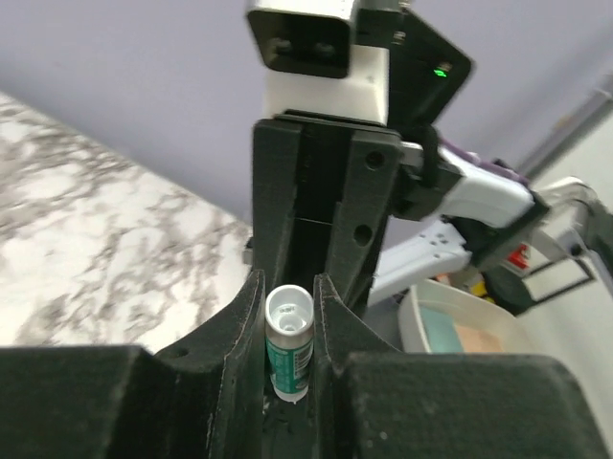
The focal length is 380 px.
What is the depth value of point x=424, y=249? (in cm)
49.0 cm
Distance of point x=339, y=345 from the lens? (in cm)
7.7 cm
Which is farther away in this picture, point x=66, y=32 or point x=530, y=284?
point x=530, y=284
So how far away from us is point x=526, y=153 in this picture? (in cm)
64.8 cm
Give me the range from the camera to point x=128, y=110. (in cm)
67.5 cm
Estimate the real-world distance between point x=128, y=110 and point x=339, y=345. (in cm)
72.8 cm
